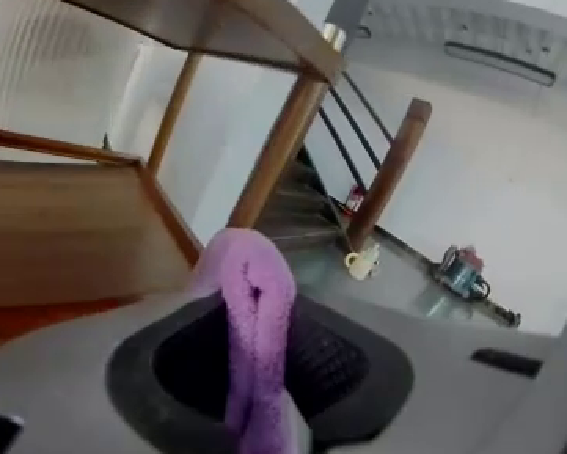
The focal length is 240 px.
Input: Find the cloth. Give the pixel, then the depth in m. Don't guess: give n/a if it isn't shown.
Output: <255, 319>, 0.094 m
